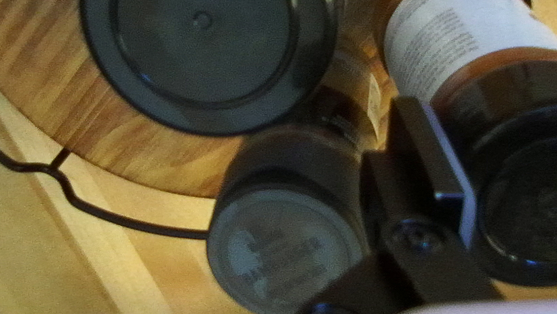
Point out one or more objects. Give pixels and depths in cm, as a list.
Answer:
- labelled jar (546, 187): 14.3 cm

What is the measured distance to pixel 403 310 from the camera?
0.11 m

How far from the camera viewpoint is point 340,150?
0.613ft

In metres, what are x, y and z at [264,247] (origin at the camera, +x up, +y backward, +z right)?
(-0.022, -0.177, -0.003)

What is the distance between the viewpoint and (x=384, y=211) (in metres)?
0.13

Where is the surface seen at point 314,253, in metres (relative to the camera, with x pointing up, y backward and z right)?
(-0.023, -0.176, 0.009)

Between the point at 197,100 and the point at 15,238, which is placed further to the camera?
the point at 15,238

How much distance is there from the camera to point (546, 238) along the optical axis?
149 mm

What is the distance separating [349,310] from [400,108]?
0.05 m

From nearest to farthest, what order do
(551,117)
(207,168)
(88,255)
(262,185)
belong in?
(551,117), (262,185), (207,168), (88,255)

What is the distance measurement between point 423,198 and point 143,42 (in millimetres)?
64

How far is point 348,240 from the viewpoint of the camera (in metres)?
0.17

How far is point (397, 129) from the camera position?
147 millimetres

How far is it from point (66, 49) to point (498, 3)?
0.18 m

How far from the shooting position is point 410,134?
0.14 meters

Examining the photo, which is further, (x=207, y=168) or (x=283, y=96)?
(x=207, y=168)

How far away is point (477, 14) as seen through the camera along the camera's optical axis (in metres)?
0.18

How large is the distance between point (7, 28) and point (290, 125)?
0.16 metres
